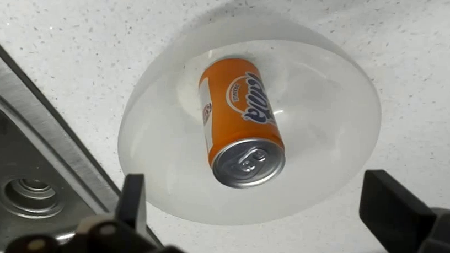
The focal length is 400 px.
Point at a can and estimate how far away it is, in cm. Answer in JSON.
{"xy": [241, 132], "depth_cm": 28.4}
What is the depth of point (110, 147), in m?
0.429
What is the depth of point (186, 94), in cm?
38.0
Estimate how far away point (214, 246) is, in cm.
57.1
